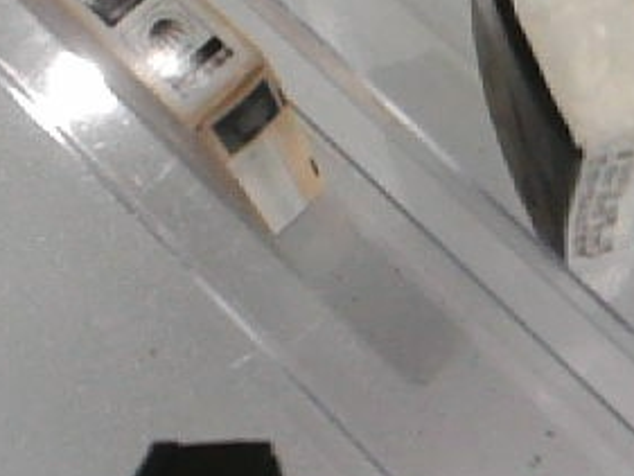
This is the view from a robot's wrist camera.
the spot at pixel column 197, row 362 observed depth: 32 centimetres
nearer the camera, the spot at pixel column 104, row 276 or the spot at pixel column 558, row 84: the spot at pixel column 558, row 84
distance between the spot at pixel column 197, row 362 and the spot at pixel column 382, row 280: 6 centimetres
